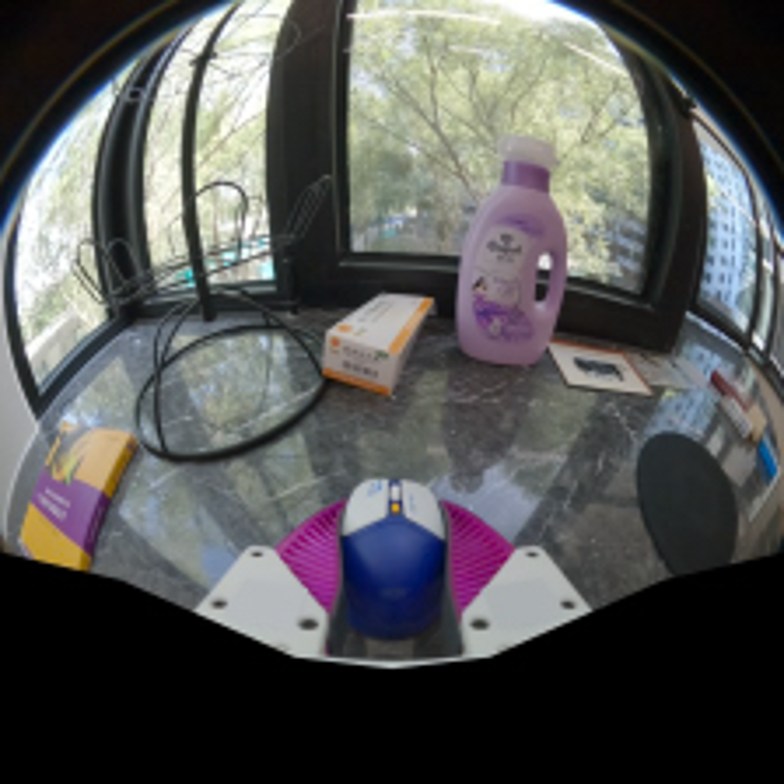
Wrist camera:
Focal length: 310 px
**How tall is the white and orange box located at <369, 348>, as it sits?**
In this pose, the height of the white and orange box located at <369, 348> is 5.8 cm.

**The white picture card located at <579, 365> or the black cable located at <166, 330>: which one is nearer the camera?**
From the camera's viewpoint, the closer of the white picture card located at <579, 365> and the black cable located at <166, 330> is the white picture card.

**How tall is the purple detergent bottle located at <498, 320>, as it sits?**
In this pose, the height of the purple detergent bottle located at <498, 320> is 25.7 cm.

